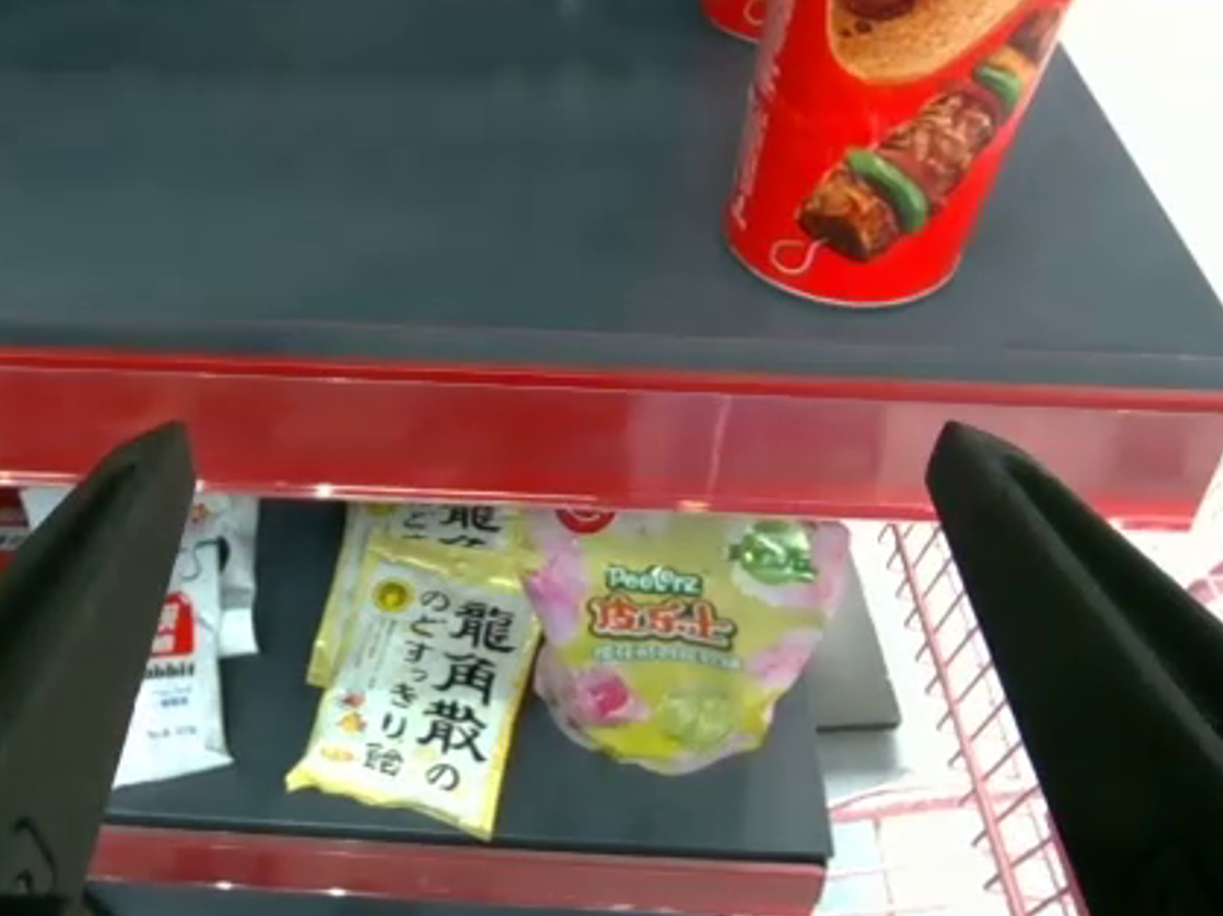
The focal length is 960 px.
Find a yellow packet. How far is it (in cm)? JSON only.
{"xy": [416, 712], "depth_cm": 60.8}
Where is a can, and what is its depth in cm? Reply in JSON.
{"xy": [905, 48], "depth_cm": 20.2}
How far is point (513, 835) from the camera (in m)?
0.59
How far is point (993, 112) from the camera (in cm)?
21.1
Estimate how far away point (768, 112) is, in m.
0.23
